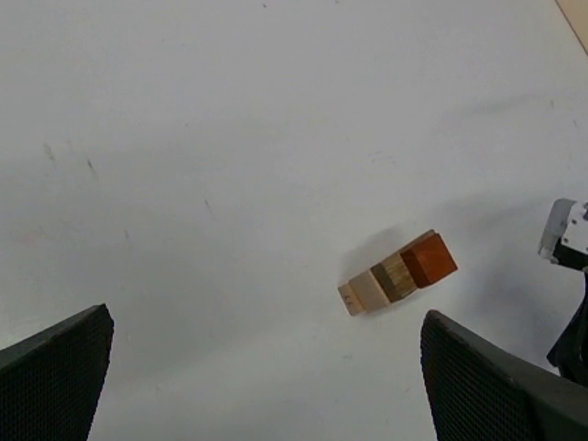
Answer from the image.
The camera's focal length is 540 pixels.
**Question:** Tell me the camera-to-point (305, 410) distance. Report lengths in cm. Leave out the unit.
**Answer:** 37.7

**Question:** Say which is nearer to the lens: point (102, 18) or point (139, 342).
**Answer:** point (139, 342)

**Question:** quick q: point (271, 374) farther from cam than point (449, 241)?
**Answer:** no

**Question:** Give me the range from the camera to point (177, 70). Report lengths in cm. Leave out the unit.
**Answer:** 43.4

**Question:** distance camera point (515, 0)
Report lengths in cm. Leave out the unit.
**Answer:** 66.4

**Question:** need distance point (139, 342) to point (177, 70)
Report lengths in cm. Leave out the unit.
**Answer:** 21.7

